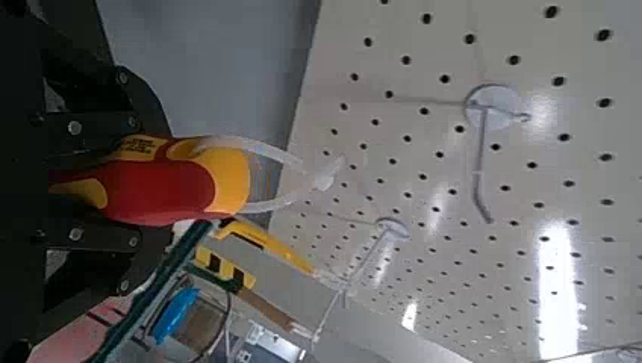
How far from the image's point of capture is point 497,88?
0.688ft

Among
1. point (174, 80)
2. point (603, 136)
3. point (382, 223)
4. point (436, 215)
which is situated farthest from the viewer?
point (174, 80)

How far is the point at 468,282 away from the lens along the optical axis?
36.4 cm

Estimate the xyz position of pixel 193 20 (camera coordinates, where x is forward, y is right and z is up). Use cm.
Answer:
(31.2, -12.4, 15.8)

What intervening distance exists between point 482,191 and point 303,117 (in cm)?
16.5

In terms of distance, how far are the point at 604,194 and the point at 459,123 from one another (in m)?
0.11

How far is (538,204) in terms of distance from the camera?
0.854 feet

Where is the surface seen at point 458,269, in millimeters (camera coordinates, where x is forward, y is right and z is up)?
(356, 147, -92)

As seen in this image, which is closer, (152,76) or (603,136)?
(603,136)

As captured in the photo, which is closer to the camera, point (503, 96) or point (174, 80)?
point (503, 96)

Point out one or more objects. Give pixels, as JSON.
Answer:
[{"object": "red-and-yellow handle", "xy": [159, 176]}]

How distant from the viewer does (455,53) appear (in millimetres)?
208

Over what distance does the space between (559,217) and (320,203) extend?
224 millimetres

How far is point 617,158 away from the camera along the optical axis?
21.0cm

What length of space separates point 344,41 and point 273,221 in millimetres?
276

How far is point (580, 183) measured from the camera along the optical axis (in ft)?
0.76

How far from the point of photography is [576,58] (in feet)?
0.60

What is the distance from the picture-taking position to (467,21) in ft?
0.63
